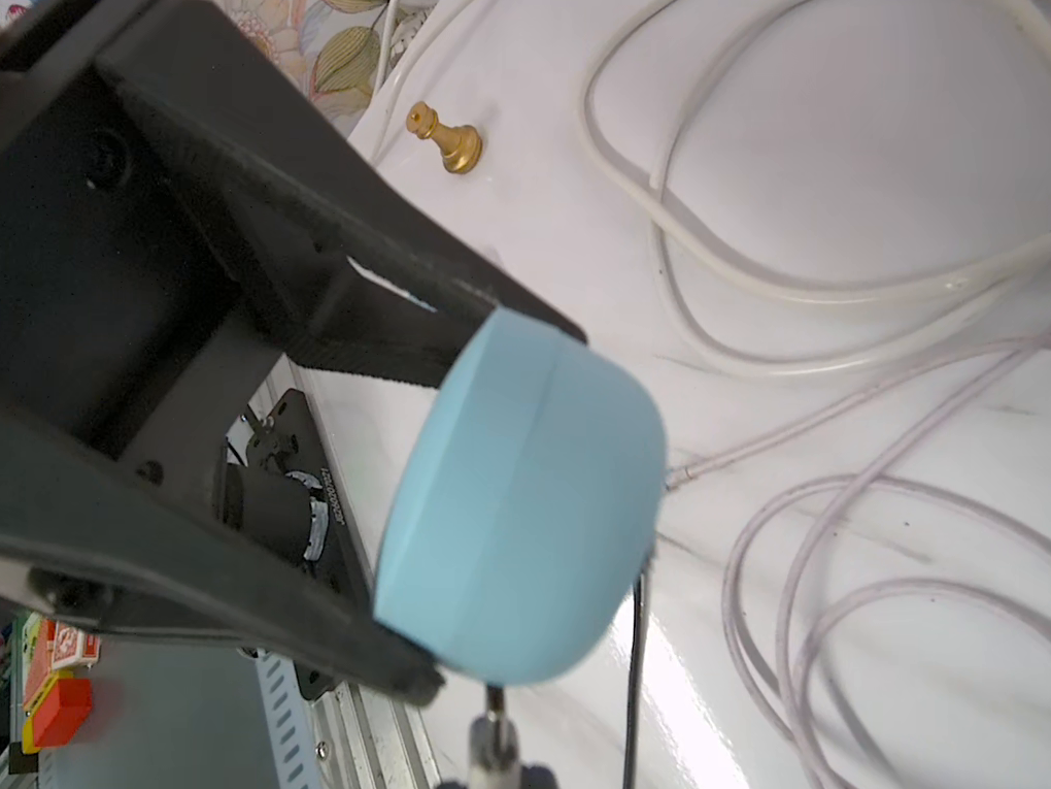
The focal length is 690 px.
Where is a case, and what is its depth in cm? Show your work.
Pixel: (522, 501)
Edge pixels: (456, 669), (595, 353)
Size in the image = sqrt((595 - 456)^2 + (669 - 353)^2) = 345 px
True size: about 3.7 cm
Depth = focal length * true size / size in the image = 690 * 3.7 / 345 = 7.4 cm
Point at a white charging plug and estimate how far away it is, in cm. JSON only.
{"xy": [494, 744], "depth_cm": 8.6}
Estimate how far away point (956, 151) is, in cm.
24.8
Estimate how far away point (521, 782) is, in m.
0.088
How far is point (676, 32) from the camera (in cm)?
34.6
